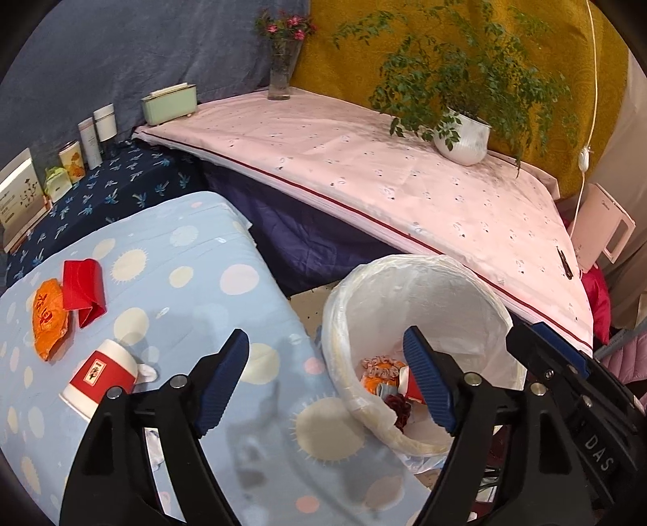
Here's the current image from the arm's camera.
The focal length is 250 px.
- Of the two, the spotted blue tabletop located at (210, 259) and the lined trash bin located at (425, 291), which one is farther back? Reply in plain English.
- The lined trash bin is further away.
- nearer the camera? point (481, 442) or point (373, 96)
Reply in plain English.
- Point (481, 442) is closer.
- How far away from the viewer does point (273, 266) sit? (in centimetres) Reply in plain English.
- The camera is 80.8 cm from point (273, 266).
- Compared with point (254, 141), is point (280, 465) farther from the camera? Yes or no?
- No
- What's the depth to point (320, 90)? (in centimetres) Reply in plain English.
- Roughly 92.8 cm from the viewpoint.
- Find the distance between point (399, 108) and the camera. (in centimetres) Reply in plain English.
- Approximately 45.5 cm.
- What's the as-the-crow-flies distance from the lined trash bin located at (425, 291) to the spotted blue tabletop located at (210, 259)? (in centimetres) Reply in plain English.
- They're about 30.6 cm apart.
